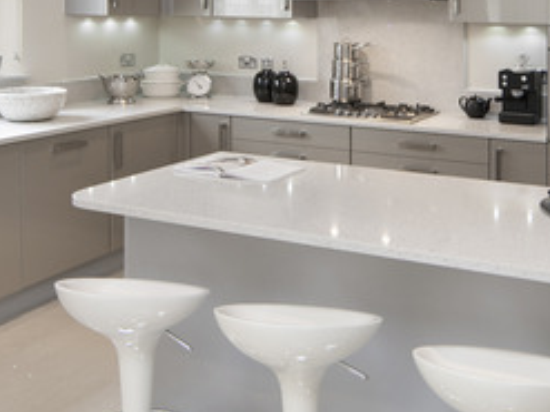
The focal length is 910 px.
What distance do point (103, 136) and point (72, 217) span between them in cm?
49

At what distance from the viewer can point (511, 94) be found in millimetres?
5032

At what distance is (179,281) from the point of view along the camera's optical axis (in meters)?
3.20

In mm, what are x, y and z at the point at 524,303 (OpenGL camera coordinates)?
(695, -272, -2470)

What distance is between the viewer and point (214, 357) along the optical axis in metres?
3.16

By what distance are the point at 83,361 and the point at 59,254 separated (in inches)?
38.9

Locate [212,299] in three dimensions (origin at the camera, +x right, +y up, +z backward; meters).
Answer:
(-0.20, -0.32, -3.13)

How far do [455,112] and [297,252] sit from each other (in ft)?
9.70

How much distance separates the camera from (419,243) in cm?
234

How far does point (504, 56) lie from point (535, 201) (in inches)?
105

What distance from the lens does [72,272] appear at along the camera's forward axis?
530 centimetres

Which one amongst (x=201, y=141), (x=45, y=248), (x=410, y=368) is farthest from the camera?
(x=201, y=141)

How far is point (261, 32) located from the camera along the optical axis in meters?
6.29

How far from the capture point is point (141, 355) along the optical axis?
263cm

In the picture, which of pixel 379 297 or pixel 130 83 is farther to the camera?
pixel 130 83

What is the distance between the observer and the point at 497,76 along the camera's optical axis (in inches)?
213

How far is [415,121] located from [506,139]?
2.13 feet

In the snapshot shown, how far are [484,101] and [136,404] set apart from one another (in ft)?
10.7

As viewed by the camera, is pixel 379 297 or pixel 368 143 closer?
pixel 379 297

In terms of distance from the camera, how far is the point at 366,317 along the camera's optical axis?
2316 millimetres

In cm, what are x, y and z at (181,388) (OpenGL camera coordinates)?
(-32, -65, -326)

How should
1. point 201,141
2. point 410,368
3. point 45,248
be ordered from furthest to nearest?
point 201,141
point 45,248
point 410,368
